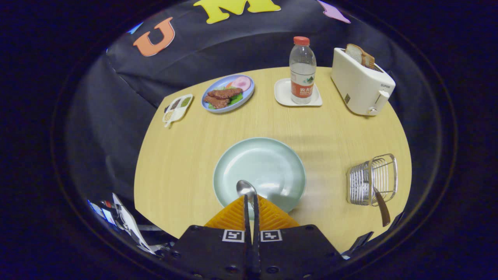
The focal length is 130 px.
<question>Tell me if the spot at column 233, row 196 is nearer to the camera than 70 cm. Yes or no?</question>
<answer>yes</answer>
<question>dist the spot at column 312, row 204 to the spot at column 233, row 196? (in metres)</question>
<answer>0.184 m</answer>
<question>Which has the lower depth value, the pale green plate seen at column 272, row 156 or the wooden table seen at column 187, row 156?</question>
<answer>the pale green plate</answer>
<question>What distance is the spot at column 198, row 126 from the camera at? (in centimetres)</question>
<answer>40.6 cm</answer>
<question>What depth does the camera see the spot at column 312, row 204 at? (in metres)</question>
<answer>0.219 m</answer>
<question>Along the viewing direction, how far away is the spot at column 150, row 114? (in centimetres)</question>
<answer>76.9 cm</answer>
